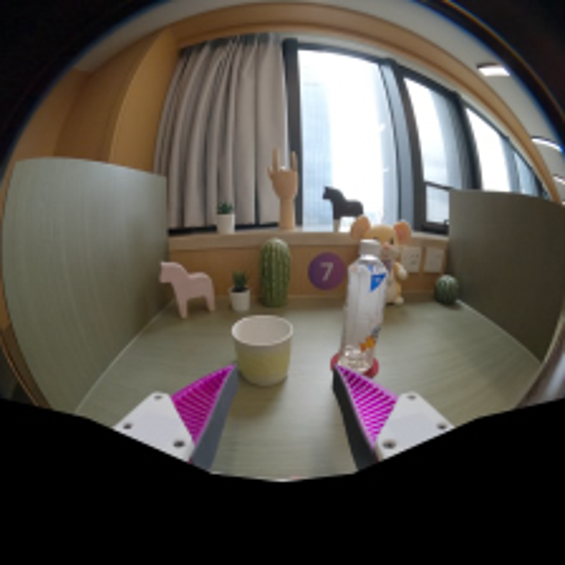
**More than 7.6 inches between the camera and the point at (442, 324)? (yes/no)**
Yes.

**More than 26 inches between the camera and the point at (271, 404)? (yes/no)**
No.

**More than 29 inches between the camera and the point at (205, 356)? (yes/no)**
No.

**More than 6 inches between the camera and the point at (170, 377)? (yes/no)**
Yes.

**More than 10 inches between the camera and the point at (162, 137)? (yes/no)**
Yes.

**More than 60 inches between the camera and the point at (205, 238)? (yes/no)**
No.

